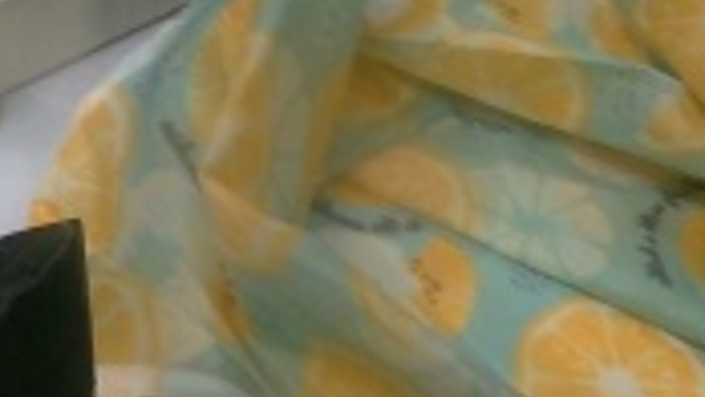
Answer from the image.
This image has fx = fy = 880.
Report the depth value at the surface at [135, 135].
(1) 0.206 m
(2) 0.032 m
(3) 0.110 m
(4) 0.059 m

(1) 0.206 m

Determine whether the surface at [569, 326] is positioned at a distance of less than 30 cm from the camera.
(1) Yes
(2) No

(1) Yes

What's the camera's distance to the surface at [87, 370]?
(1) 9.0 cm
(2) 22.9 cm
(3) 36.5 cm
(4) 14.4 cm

(1) 9.0 cm

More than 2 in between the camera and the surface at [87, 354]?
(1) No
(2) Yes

(2) Yes

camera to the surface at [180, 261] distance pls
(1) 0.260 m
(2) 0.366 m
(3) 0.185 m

(3) 0.185 m

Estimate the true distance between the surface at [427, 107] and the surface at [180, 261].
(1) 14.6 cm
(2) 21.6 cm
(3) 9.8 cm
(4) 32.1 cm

(3) 9.8 cm

